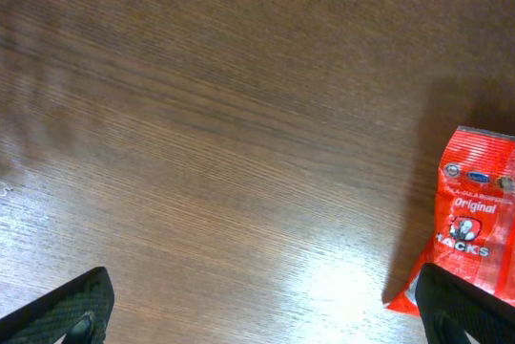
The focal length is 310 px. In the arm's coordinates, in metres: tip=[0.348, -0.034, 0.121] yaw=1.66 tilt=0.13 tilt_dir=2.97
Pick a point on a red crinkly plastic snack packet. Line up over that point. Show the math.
Red crinkly plastic snack packet: at (500, 243)
Spot straight below the gripper: (259, 160)
Offset right in the image ≈ 0.153 m
Offset up in the image ≈ -0.042 m
Image right, in the arm's axes = (cos(yaw), sin(yaw)) = (cos(1.66), sin(1.66)) = (-0.089, 0.996)
Image up, in the arm's axes = (-sin(yaw), cos(yaw)) = (-0.996, -0.089)
Move = offset right × image right + offset up × image up = 0.153 × (-0.089, 0.996) + (-0.042) × (-0.996, -0.089) = (0.028, 0.156) m
Goal = tip + move = (0.348, -0.034) + (0.028, 0.156) = (0.376, 0.122) m
Distance to move = √(0.028² + 0.156²) = 0.158 m
Lined up already (within 0.02 m)? 0.158 ≥ 0.02, so no
